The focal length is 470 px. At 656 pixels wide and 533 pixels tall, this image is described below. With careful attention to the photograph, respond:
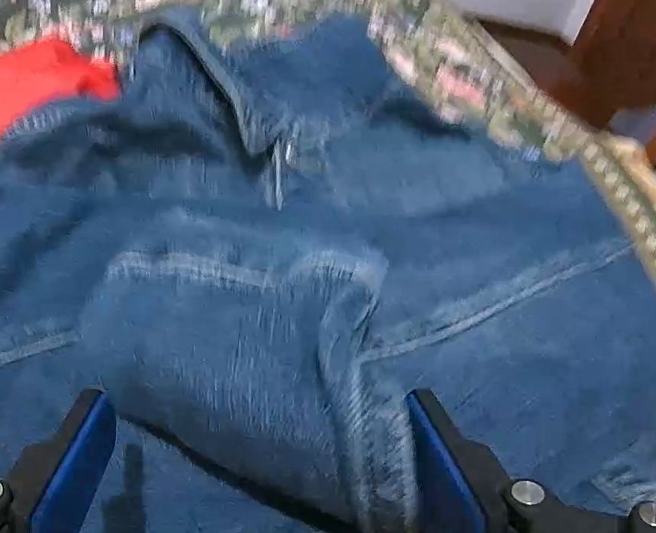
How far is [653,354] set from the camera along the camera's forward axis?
23.2cm

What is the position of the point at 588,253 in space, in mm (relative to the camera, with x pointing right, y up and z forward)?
(169, 9, 271)

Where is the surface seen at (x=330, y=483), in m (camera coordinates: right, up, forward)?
(0.002, -0.057, 0.115)

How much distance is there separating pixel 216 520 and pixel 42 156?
0.191 m

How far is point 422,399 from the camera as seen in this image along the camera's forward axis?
0.108 metres

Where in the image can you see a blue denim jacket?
(257,257)

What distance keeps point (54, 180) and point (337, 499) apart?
0.652ft

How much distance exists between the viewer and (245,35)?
0.343 m

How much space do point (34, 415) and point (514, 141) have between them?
1.291 ft

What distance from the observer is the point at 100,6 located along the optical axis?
17.44 inches

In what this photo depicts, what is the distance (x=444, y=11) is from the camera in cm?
58.4

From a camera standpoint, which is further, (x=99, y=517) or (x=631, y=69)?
(x=631, y=69)

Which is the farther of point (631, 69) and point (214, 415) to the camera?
point (631, 69)

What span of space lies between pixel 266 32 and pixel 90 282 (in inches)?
10.18

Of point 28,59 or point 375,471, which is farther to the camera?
point 28,59

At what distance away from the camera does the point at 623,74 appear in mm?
1656

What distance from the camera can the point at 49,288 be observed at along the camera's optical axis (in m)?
0.179

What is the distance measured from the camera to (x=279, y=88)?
287 mm
